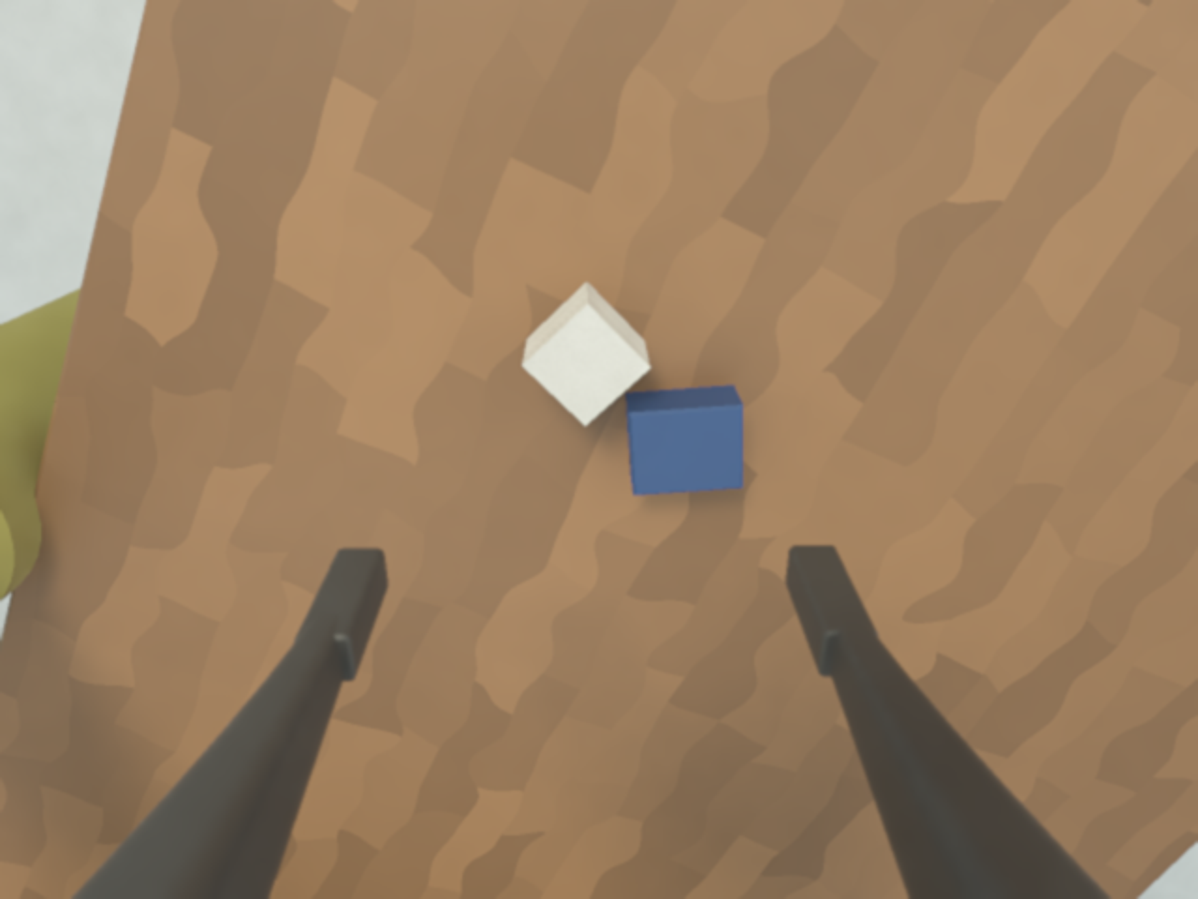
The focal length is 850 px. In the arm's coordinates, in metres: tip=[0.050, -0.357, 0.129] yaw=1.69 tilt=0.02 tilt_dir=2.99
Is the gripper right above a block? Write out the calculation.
Block: pixel (586, 354)
Going straight down, the gripper lands at: (584, 371)
Offset right in the image ≈ 0.001 m
Offset up in the image ≈ 0.005 m
Image right, in the arm's axes = (cos(yaw), sin(yaw)) = (cos(1.69), sin(1.69)) = (-0.119, 0.993)
Image up, in the arm's axes = (-sin(yaw), cos(yaw)) = (-0.993, -0.119)
Move = offset right × image right + offset up × image up = 0.001 × (-0.119, 0.993) + 0.005 × (-0.993, -0.119) = (-0.005, 0.000) m
Target = tip + move = (0.050, -0.357) + (-0.005, 0.000) = (0.045, -0.357) m
Distance to move = √((-0.005)² + 0.000²) = 0.005 m
Lined up (within 0.02 m)? 0.005 < 0.02, so yes
